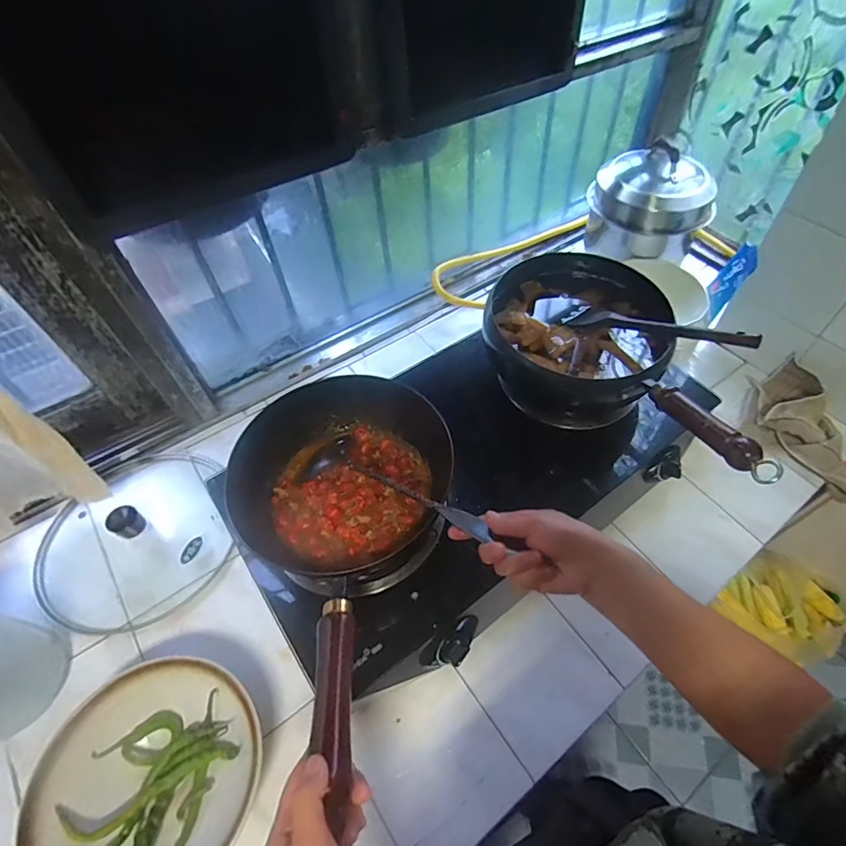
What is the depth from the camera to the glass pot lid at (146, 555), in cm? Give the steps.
Edges: (33, 594), (221, 470)
Real size across the view ~ 30.9 cm
Size in the image = sqrt((221 - 33)**2 + (594 - 470)**2) = 225 px
Focal length ~ 480 px
Distance from the camera = focal length * real size / size in the image = 480 * 30.9 / 225 = 65.9 cm
